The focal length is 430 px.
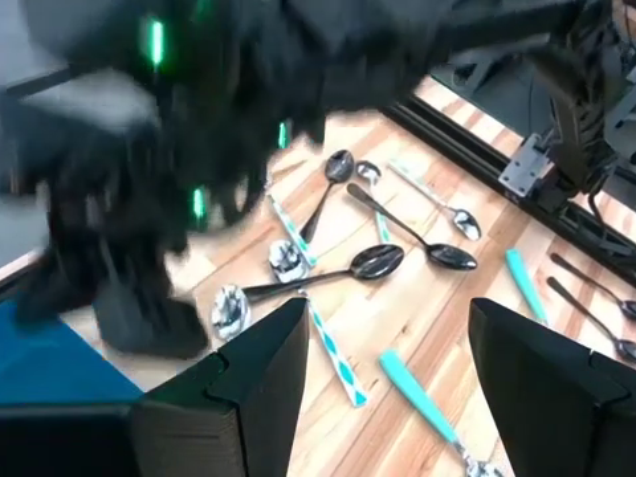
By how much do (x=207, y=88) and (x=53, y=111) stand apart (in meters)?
0.073

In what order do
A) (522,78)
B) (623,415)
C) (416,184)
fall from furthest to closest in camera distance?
(522,78) → (416,184) → (623,415)

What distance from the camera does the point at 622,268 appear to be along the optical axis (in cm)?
61.5

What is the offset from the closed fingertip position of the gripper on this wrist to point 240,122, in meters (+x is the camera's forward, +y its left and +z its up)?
(0.103, 0.055, 0.076)

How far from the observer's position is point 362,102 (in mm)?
224

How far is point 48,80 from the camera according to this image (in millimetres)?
1808

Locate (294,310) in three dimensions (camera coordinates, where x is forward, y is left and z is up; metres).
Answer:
(0.096, 0.005, -0.016)

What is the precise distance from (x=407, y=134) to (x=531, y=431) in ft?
2.254

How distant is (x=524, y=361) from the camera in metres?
0.075

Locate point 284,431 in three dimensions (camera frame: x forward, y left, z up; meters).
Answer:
(0.081, 0.006, -0.036)

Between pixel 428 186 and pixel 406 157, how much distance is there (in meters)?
0.065

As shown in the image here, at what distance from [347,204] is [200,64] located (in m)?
0.421

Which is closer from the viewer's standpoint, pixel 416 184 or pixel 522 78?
pixel 416 184

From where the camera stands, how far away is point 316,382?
436 mm

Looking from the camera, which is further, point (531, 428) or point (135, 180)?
point (135, 180)

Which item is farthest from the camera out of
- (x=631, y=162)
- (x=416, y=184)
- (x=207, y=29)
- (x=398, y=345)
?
(x=631, y=162)

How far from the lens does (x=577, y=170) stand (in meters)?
0.555

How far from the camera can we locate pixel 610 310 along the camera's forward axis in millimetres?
577

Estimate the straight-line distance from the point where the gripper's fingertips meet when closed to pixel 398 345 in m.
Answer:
0.392

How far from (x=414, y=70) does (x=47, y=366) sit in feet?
1.281

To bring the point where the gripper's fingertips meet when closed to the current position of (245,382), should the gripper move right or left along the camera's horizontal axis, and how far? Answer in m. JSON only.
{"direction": "left", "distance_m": 0.029}

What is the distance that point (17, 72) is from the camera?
1.797 m

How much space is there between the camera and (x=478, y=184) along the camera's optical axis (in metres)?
0.679

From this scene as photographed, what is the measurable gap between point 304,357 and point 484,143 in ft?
2.368

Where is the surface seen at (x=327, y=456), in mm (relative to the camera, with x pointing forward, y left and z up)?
(396, -10, -203)

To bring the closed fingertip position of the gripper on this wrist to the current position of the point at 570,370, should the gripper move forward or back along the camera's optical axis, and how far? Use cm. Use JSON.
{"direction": "back", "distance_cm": 4.4}
